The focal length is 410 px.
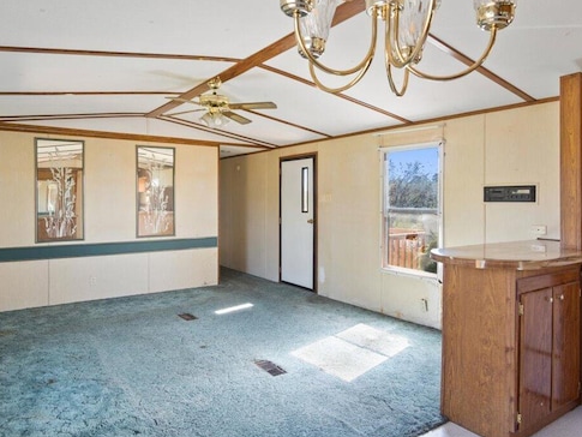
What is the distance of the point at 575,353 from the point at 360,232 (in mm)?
2762

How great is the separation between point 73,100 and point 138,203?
212 centimetres

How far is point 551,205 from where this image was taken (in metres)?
3.69

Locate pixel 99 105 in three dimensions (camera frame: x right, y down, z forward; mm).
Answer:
(-2108, -1245, 4365)

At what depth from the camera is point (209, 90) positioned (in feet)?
12.5

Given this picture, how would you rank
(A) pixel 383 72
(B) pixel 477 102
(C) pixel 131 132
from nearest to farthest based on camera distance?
(A) pixel 383 72 → (B) pixel 477 102 → (C) pixel 131 132

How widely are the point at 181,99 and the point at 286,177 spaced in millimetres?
2958

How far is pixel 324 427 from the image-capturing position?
8.48 ft

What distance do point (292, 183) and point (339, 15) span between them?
431cm

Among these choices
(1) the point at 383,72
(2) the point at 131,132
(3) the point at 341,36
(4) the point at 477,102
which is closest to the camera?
(3) the point at 341,36

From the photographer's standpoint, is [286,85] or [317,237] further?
[317,237]

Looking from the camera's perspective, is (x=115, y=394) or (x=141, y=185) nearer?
(x=115, y=394)

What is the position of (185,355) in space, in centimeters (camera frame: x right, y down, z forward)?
(-95, 123, 368)

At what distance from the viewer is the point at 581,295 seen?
3.02 metres

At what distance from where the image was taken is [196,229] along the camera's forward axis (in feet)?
21.2

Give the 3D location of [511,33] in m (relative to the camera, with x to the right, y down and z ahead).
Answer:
(1.31, -1.11, 2.50)

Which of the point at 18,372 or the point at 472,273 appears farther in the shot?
the point at 18,372

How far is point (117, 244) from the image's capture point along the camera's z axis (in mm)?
5717

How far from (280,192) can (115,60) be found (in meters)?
4.17

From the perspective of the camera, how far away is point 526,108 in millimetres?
3807

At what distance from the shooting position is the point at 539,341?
2.64 m

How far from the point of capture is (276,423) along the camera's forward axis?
8.62 feet

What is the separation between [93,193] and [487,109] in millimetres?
4898
